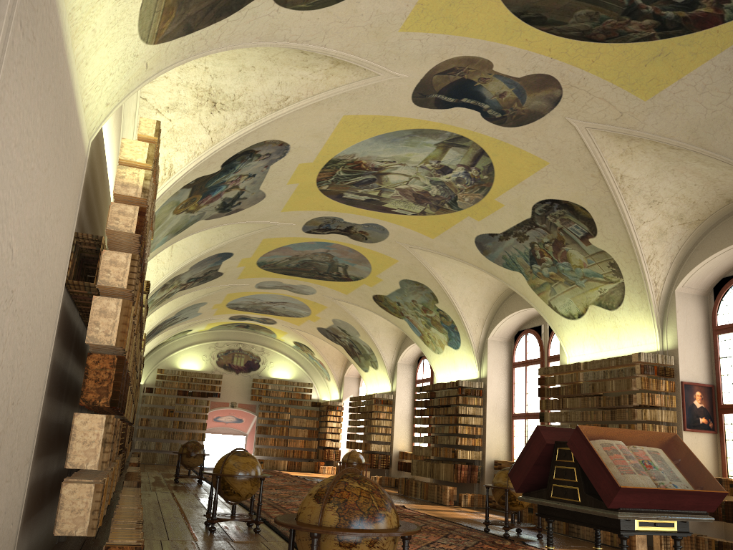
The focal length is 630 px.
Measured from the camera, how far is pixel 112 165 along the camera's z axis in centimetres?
912

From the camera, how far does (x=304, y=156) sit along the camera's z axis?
496 inches

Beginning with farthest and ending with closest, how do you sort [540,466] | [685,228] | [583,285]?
[583,285], [685,228], [540,466]

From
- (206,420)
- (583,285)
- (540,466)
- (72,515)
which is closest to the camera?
(72,515)

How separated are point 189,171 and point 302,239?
8.54 metres

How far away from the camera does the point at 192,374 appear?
33817 mm

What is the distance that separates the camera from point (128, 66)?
18.9 ft

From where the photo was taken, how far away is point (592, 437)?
6189mm

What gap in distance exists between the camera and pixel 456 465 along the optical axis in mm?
19572

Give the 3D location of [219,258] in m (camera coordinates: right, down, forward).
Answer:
(-4.43, -0.87, 19.12)

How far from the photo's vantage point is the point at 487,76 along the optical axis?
1019 centimetres

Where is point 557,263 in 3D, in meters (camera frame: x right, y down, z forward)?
(4.57, -0.57, 15.22)

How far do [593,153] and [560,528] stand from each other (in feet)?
26.5

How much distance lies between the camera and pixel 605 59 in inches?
372

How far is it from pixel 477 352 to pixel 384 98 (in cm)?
1192

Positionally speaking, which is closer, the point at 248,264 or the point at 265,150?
the point at 265,150

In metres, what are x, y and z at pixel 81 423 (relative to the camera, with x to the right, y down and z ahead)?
(-2.60, 1.24, 5.79)

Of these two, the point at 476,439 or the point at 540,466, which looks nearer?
the point at 540,466

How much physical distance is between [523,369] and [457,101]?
37.4 feet

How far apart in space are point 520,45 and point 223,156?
5124mm

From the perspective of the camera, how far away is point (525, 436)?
19.4m

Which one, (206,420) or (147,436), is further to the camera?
(206,420)

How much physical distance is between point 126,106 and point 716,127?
358 inches
